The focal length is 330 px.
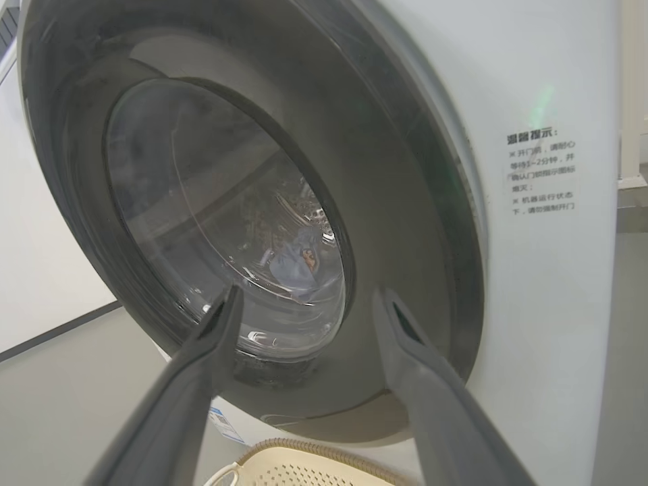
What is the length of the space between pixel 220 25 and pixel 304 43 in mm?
50

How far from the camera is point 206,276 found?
40.4 cm

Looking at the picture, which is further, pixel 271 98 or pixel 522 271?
pixel 522 271

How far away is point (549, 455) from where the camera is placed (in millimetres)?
265

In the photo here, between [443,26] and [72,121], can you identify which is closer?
[443,26]

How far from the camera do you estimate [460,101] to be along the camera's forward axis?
16.7 cm

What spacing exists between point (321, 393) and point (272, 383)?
0.226 feet

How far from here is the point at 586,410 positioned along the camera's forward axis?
22.9 cm

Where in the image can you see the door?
(231, 229)

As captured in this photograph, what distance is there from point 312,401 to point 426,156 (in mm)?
246

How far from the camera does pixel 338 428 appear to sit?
11.49 inches

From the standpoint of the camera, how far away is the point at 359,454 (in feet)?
1.32

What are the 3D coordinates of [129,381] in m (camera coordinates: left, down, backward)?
(0.545, 0.390, -0.881)

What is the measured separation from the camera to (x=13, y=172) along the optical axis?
1.16m

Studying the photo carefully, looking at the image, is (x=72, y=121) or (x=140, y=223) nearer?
(x=72, y=121)

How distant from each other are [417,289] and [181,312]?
32.9 cm

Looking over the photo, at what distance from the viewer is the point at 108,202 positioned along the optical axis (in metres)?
0.36

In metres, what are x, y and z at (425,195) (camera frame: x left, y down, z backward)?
(-0.046, -0.022, -0.154)
